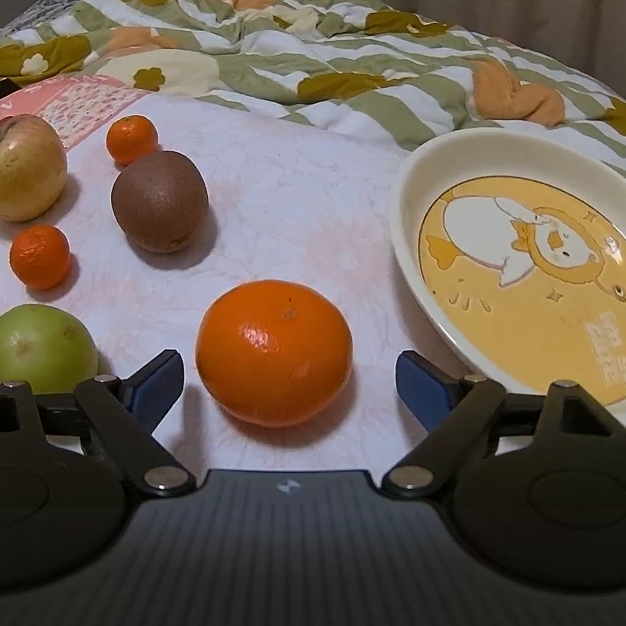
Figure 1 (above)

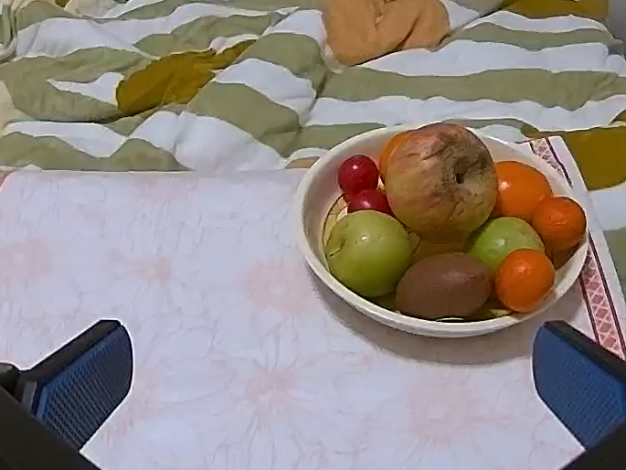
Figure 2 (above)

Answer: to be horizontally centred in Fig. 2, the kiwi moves left.
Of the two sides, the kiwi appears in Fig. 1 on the left.
